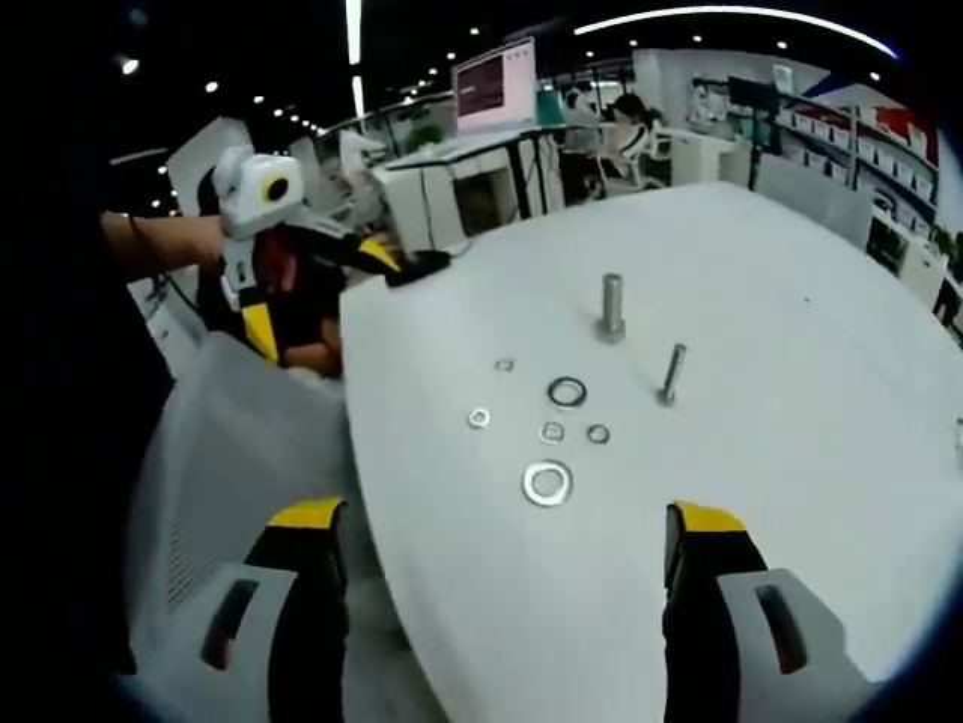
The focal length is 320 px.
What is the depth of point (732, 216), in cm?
49.4
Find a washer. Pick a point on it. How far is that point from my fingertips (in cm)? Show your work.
Where the fingertips would meet: pixel (502, 514), depth ≈ 12.5 cm
Washer: pixel (543, 467), depth ≈ 22.5 cm
Forward = object depth - fingertip depth = 22.5 - 12.5 = 10.0 cm
Right of the fingertips ≈ 3.4 cm
Down from the fingertips ≈ 1.1 cm
Total distance = √(forward² + right² + down²) = √(10.0² + 3.4² + 1.1²) = 10.6 cm
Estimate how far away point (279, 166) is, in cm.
17.6
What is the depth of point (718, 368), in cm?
24.8
